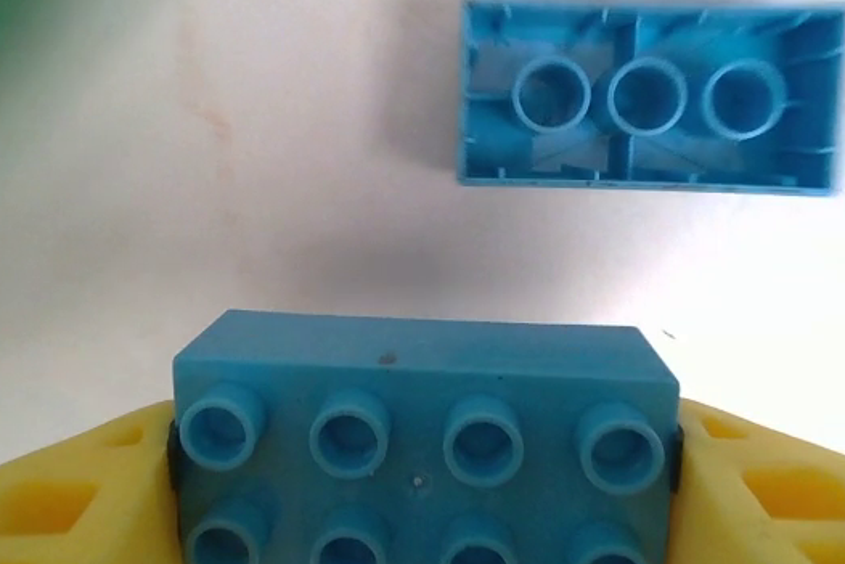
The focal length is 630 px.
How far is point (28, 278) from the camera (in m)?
0.14
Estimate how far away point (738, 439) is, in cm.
7.8
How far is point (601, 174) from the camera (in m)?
0.12
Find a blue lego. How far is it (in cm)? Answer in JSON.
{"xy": [365, 453], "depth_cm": 7.8}
